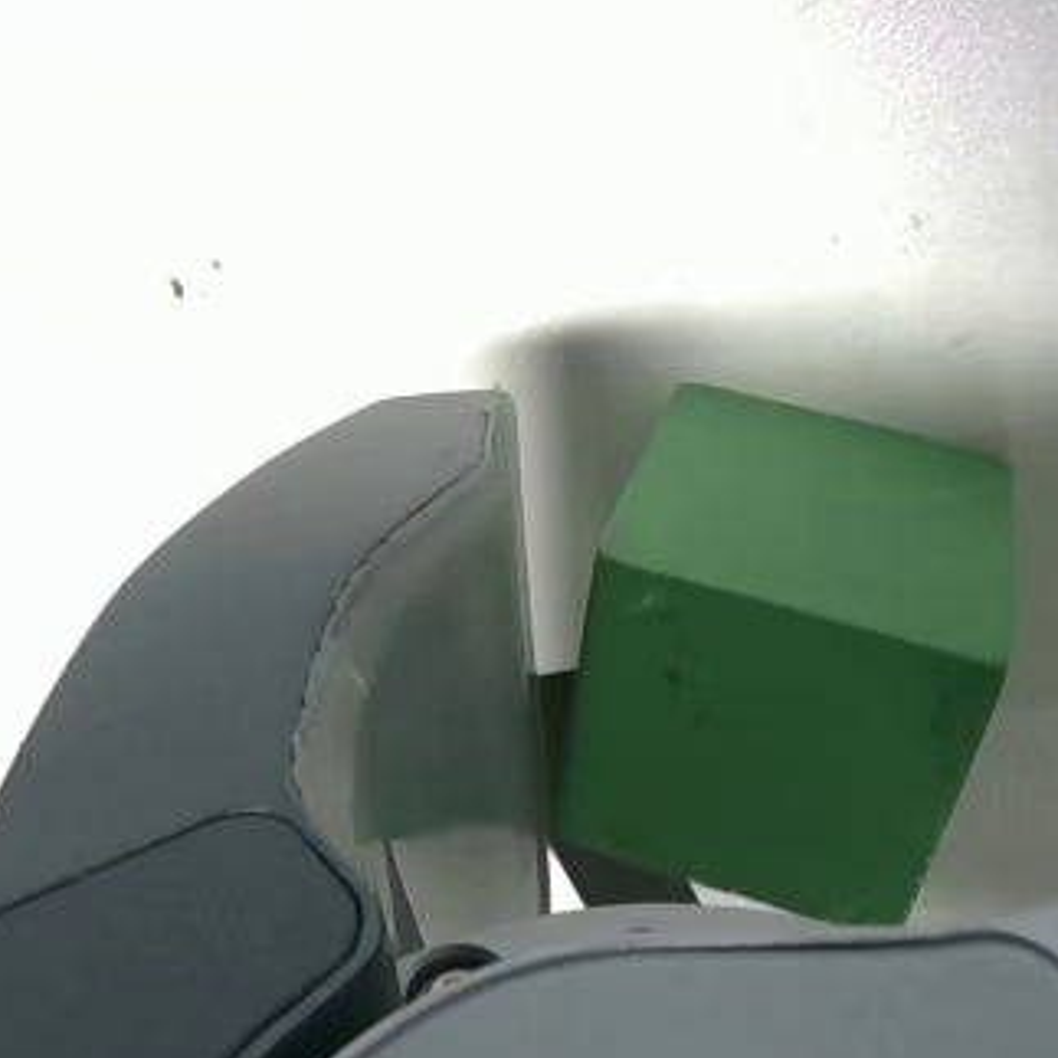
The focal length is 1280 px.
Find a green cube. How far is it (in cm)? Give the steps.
Pixel: (787, 646)
Edges: (587, 610), (995, 706)
Size in pixels = √((995 − 587)² + (706 − 610)²) = 419 px
Physical size ≈ 3.9 cm
Depth = focal length × physical size / size in pixels = 1280 × 3.9 / 419 = 11.9 cm
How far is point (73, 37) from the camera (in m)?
0.158
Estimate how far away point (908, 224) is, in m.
0.136
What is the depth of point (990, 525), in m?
0.136
